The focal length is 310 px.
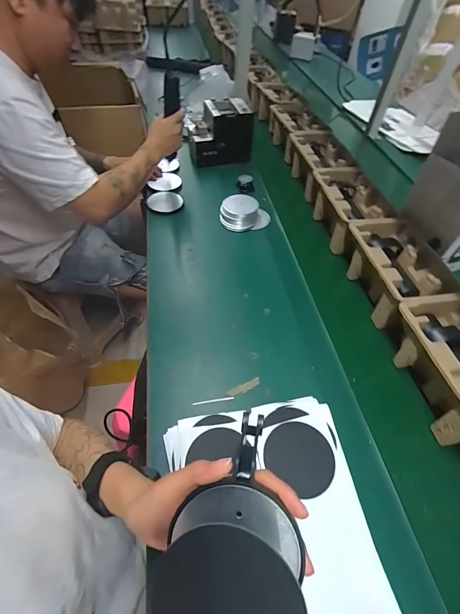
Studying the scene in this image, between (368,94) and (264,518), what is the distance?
7.265 feet

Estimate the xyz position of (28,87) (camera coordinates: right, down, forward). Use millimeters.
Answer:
(-406, -441, 616)

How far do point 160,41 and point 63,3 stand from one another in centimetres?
154.2

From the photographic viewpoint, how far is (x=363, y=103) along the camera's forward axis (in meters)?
1.470

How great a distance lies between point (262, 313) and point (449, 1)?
2.619 m

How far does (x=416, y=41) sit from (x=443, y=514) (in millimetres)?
2788

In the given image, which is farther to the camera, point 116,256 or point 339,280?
point 116,256

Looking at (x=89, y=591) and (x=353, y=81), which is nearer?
(x=89, y=591)

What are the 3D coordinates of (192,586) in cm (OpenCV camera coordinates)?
(-2.5, 18.1, 19.8)

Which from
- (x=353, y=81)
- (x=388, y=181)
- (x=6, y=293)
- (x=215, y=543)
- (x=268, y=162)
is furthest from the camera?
(x=353, y=81)

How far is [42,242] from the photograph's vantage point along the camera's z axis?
83.5 cm

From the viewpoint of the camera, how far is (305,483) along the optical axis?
1.307ft

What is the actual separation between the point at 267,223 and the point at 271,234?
0.250 ft

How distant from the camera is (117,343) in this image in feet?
4.676

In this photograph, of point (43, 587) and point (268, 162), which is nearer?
point (43, 587)

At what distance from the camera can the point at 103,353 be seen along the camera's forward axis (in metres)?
1.374

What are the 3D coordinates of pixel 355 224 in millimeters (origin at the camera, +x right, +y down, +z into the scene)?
(278, -183, 680)

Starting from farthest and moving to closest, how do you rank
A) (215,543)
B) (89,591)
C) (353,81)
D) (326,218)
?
(353,81) > (326,218) > (89,591) > (215,543)

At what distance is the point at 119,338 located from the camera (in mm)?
1434

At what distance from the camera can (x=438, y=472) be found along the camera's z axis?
466 mm

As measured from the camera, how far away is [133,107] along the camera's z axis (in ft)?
3.644

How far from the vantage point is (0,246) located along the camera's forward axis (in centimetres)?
84.2

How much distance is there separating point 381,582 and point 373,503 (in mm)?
88
